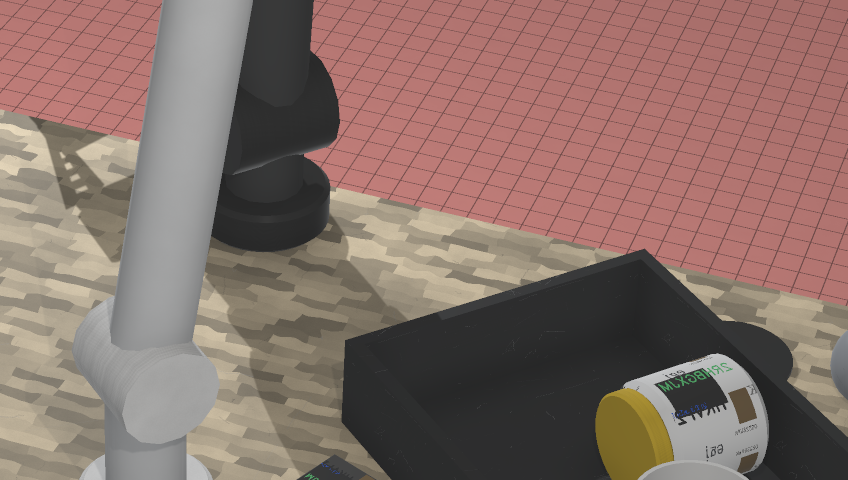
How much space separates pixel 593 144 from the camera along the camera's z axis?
3.991 metres

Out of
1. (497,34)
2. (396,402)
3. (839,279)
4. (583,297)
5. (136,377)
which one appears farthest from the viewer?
(497,34)

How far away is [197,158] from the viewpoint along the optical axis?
1809mm

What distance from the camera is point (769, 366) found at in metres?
2.056

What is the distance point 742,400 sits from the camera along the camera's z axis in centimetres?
200.9

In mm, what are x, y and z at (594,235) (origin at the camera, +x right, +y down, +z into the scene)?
(227, -6, 3807)

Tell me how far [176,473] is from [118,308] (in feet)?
0.455

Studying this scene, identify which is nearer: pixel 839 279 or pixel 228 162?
pixel 228 162

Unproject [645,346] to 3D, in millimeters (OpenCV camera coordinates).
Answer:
(169, 81, 2185)

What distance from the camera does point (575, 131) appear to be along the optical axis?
4.016 m

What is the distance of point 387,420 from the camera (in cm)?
202.7

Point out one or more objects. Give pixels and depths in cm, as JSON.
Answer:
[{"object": "jar", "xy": [684, 419], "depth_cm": 198.8}]

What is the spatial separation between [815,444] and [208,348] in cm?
46.8

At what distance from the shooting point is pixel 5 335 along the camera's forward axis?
216.3cm

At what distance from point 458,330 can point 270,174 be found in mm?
243

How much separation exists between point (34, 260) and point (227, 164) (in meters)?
0.170

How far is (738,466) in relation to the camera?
6.627 feet

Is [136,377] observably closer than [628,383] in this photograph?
Yes
